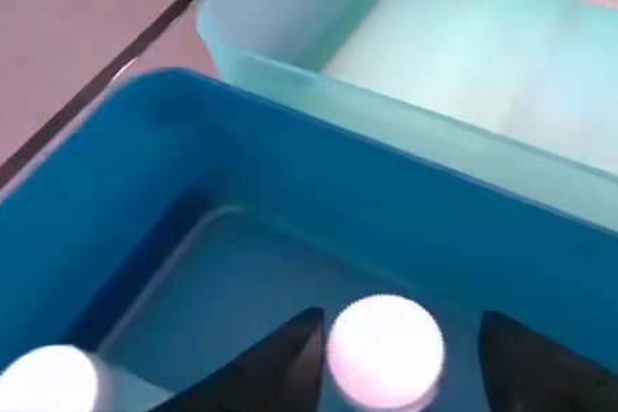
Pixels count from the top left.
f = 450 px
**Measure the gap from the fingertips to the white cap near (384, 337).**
0.9 centimeters.

